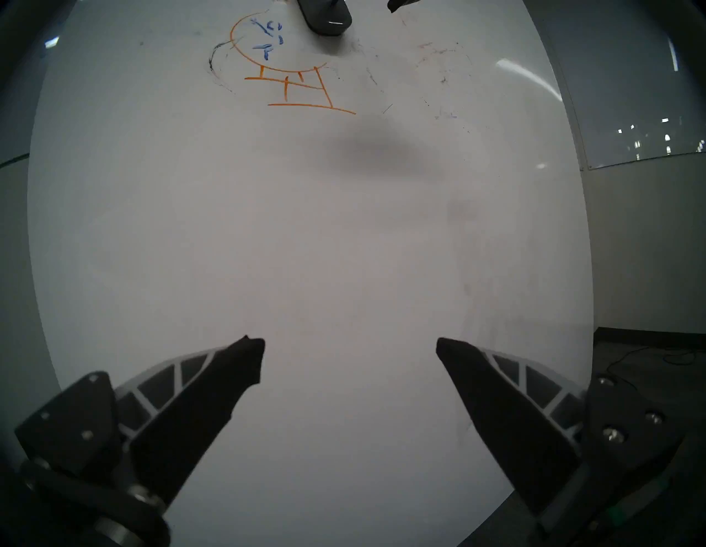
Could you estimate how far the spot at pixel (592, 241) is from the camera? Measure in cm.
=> 162.5
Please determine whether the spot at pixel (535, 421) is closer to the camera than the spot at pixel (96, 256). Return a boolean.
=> true
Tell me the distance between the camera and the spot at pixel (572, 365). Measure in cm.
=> 64.7
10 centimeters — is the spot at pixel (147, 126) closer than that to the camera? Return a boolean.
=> false
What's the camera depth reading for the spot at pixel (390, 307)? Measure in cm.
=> 33.1
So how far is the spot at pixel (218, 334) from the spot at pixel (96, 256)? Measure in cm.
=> 12.1
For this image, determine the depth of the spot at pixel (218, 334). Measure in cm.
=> 23.3
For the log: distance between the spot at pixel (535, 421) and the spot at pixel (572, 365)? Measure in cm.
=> 84.0
